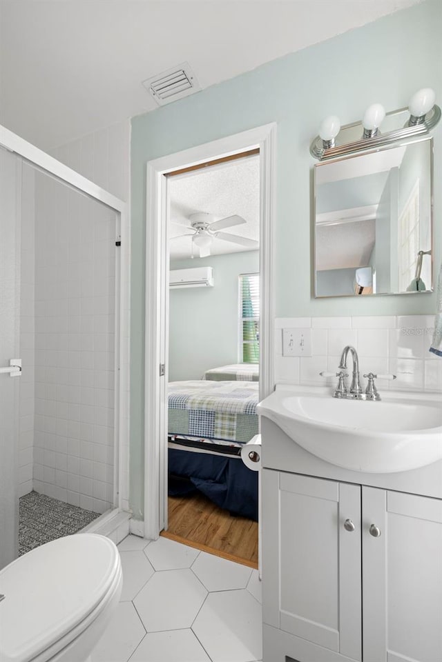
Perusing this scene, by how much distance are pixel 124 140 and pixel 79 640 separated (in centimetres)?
219

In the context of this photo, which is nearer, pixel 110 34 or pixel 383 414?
pixel 383 414

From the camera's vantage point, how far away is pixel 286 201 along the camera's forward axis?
1.43 m

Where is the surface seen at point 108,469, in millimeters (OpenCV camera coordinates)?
(-648, 804, 1825)

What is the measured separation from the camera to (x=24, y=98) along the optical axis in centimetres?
175

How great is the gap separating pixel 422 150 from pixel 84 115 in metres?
1.79

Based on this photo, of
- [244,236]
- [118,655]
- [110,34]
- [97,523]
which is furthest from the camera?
[244,236]

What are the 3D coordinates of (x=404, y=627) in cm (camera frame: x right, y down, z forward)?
(51, 83, 88)

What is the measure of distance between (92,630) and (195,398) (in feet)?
5.50

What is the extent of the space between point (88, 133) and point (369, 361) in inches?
83.2

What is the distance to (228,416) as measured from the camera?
2.23m

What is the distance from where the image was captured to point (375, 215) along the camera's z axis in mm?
1288

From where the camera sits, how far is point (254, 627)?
1.21 m

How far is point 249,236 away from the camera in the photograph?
13.4 ft

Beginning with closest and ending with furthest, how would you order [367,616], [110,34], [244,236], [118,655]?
[367,616]
[118,655]
[110,34]
[244,236]

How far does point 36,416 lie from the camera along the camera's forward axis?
171 centimetres

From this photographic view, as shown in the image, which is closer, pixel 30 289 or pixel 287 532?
pixel 287 532

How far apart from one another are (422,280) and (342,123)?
0.74m

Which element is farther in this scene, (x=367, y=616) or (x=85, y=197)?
(x=85, y=197)

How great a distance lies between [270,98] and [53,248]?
4.47 feet

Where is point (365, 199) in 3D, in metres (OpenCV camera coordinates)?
(0.60, -0.54, 1.30)

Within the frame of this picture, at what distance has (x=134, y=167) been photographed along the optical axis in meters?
1.84

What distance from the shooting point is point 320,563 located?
98cm
